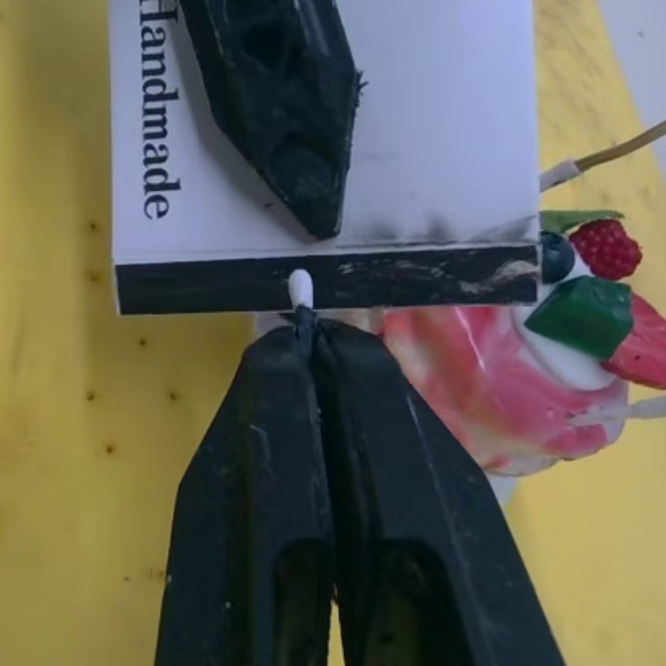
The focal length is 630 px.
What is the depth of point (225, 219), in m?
0.12
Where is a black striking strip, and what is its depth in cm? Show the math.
Location: (482, 273)
Edge pixels: (118, 290), (538, 273)
Size in pixels = √((538 − 118)² + (290 − 273)²) = 420 px
True size ≈ 7.8 cm
Distance = focal length × true size ÷ size in pixels = 630 × 7.8 ÷ 420 = 11.7 cm
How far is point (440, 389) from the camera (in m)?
0.17
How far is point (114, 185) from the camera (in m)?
0.12
